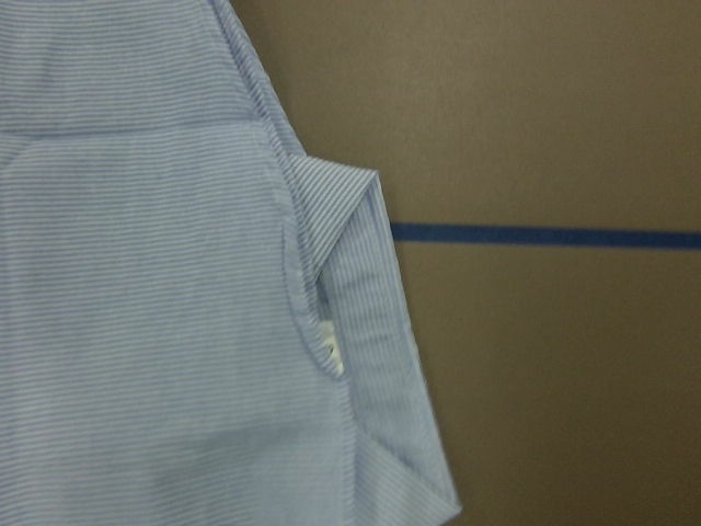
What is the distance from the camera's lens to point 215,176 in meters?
0.241

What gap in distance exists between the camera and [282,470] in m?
0.227

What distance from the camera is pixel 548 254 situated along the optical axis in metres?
0.258

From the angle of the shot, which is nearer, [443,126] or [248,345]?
[248,345]

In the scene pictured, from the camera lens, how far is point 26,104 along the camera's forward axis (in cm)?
24.0

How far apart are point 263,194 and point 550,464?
0.189m

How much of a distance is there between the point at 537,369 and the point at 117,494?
20.1 cm

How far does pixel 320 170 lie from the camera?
0.803 feet

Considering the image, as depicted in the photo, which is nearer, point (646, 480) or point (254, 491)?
point (254, 491)

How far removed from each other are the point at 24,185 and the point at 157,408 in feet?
0.394

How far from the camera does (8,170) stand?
235mm

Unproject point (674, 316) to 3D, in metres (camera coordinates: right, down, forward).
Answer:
(0.166, 0.028, 0.261)

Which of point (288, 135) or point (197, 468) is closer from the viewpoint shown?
point (197, 468)

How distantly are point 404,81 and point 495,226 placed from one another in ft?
0.288

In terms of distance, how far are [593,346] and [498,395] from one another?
0.055 meters

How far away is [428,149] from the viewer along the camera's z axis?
0.258 m

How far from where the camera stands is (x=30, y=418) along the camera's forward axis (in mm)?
223

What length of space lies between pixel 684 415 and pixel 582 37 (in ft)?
0.677

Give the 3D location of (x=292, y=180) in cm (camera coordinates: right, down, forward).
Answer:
(-2.8, -3.9, 24.3)

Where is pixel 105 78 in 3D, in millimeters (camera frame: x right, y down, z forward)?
(-120, -89, 245)

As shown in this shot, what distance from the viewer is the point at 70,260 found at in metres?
0.232
